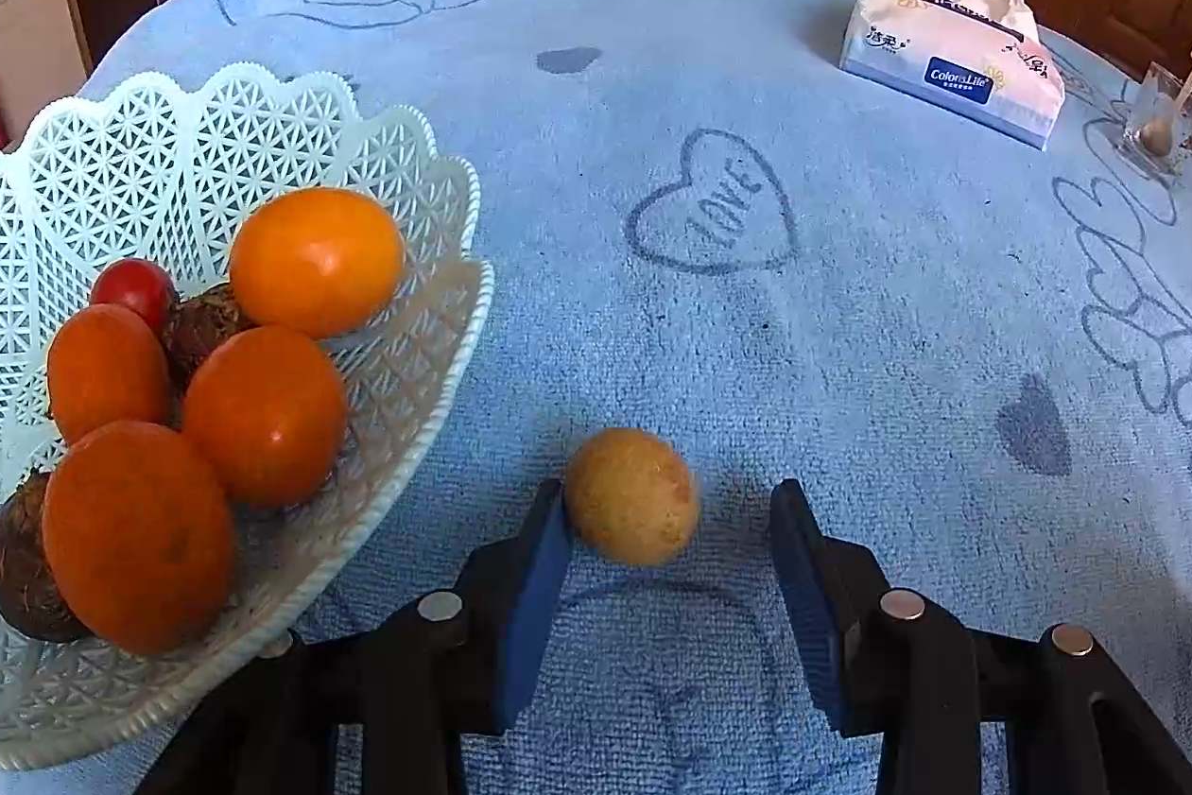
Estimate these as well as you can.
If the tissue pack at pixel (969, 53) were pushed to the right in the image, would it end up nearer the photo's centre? No.
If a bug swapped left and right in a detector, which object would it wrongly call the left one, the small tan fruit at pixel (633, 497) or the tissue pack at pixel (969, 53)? The tissue pack.
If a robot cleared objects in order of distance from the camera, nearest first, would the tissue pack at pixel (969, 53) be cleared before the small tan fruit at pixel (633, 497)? No.
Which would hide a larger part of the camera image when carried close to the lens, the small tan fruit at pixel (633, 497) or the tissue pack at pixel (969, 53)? The tissue pack.
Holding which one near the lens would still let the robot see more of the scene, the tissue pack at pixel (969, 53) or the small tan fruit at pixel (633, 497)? The small tan fruit.
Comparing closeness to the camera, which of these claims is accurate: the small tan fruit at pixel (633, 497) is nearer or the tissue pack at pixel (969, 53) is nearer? The small tan fruit is nearer.
